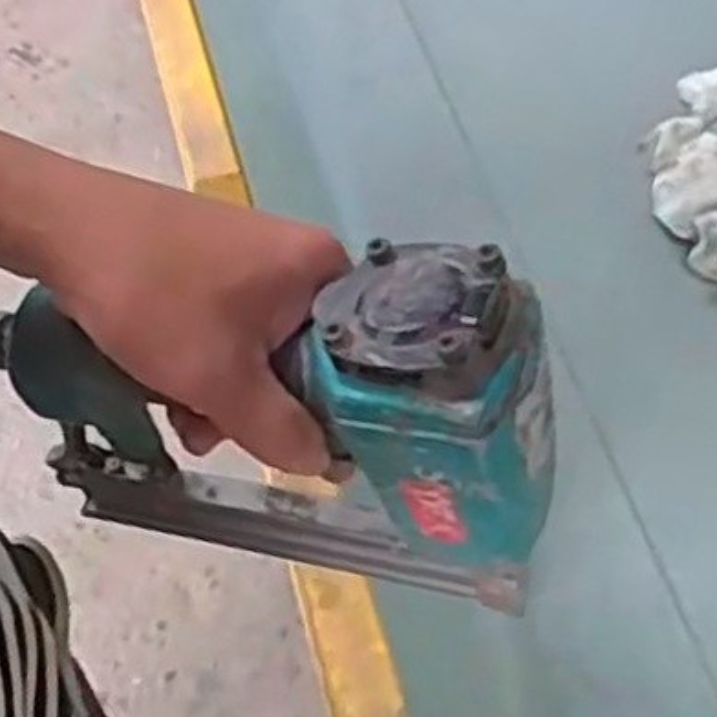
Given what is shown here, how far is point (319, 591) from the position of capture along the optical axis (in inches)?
27.24

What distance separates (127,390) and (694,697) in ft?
0.851

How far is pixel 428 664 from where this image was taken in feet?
2.310

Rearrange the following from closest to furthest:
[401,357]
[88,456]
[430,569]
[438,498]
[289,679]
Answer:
1. [401,357]
2. [438,498]
3. [430,569]
4. [88,456]
5. [289,679]

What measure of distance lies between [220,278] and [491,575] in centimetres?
15.7

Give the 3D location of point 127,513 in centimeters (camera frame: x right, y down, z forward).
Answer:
(-10.3, 6.8, 50.9)

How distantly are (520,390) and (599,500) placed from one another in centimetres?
20.3

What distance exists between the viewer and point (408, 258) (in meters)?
0.350

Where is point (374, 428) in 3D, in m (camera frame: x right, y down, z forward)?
(0.004, 0.021, 0.344)

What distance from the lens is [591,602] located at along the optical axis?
50.2 centimetres

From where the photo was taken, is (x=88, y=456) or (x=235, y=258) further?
(x=88, y=456)

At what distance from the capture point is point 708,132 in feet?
2.005

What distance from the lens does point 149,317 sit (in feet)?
1.162

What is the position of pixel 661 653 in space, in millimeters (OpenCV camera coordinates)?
(124, 121, 487)

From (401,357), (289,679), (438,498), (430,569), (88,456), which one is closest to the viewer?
(401,357)

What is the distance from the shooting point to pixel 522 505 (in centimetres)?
35.7

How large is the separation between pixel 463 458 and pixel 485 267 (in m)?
0.056

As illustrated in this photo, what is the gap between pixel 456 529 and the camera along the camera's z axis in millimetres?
377

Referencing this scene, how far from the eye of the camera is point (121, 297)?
1.158 ft

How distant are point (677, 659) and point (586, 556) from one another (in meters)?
0.055

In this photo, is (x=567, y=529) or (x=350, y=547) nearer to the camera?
(x=350, y=547)

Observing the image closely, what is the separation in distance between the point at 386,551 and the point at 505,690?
0.280 metres
